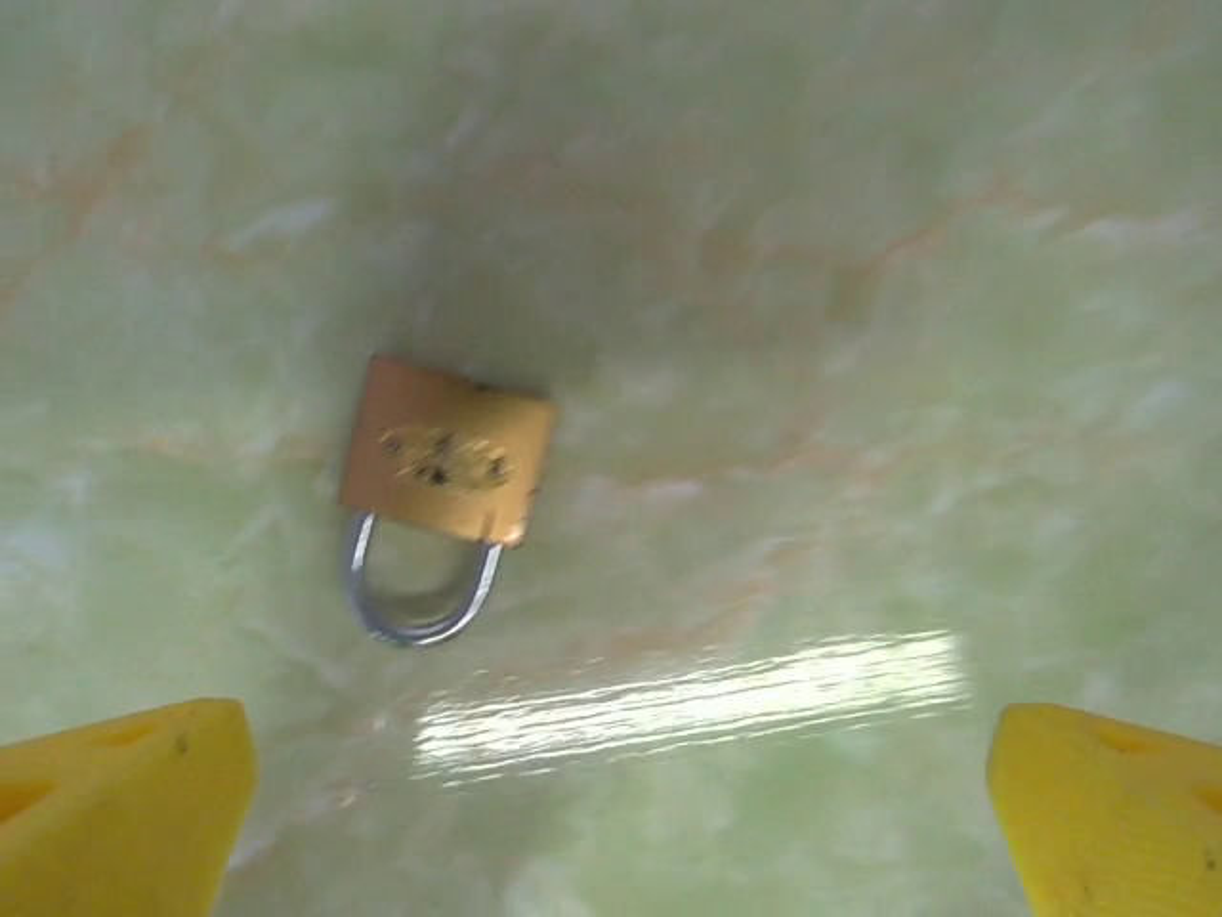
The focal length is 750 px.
length (the brass padlock at pixel (447, 449)) = 73 mm
the brass padlock at pixel (447, 449) aperture needed = 46 mm
depth of the brass padlock at pixel (447, 449) = 187 mm
